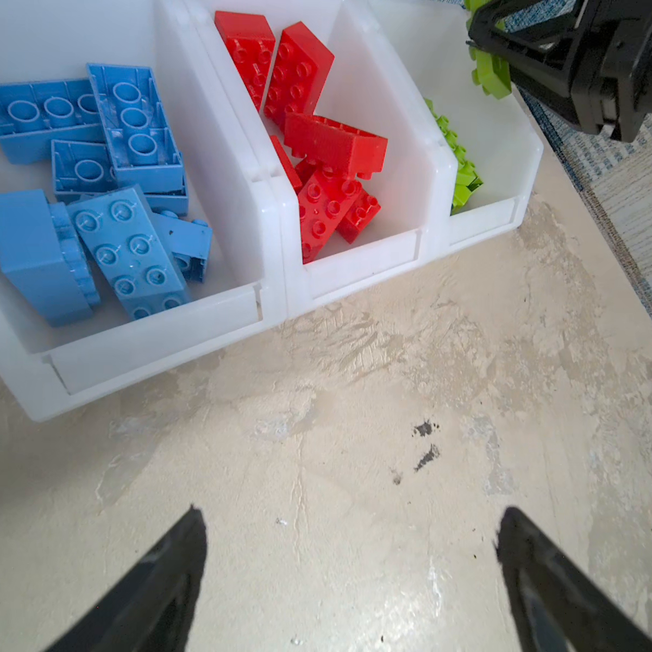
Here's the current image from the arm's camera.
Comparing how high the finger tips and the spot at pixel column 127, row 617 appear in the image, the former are higher.
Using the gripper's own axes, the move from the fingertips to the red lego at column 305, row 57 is 1.0 inches left, 4.7 inches up and 8.7 inches forward.
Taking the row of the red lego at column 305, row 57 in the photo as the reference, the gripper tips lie below it.
